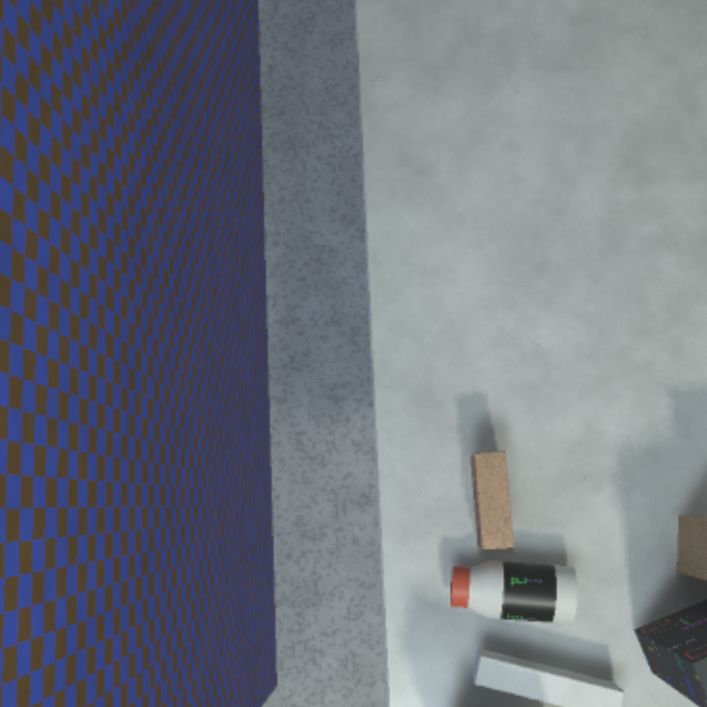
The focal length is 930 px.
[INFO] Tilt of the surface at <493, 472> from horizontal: 0°
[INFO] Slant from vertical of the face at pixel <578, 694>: 90°
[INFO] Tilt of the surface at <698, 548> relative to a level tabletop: 90°
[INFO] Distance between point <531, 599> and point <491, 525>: 62 millimetres
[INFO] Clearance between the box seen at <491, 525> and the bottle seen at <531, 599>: 10 millimetres
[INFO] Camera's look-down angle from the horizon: 80°
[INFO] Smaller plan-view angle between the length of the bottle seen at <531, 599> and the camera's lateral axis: 5°
